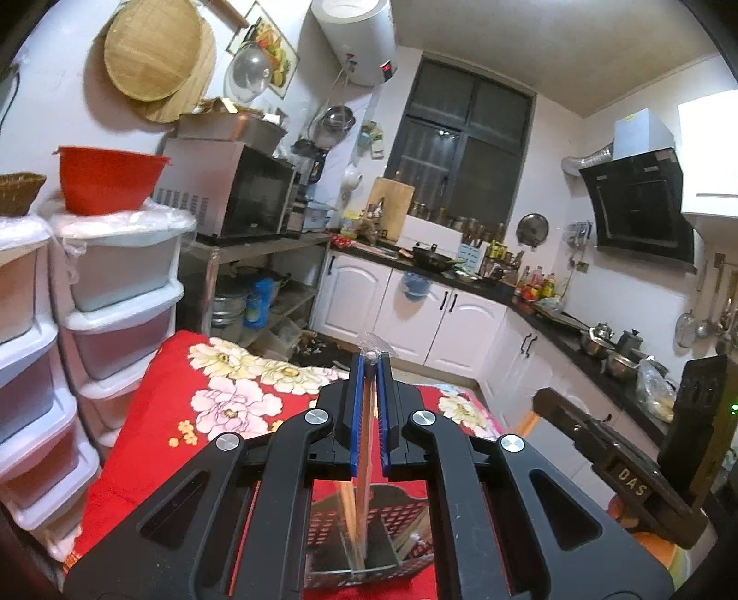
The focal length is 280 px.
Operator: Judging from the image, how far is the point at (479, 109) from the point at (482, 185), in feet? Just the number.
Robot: 2.5
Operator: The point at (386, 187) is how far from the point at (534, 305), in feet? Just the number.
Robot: 4.6
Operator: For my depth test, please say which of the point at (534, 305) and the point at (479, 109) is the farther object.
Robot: point at (479, 109)
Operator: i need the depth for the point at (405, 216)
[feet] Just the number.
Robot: 7.1
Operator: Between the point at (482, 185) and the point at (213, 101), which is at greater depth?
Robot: point at (482, 185)
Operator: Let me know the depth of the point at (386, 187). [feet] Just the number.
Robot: 7.0
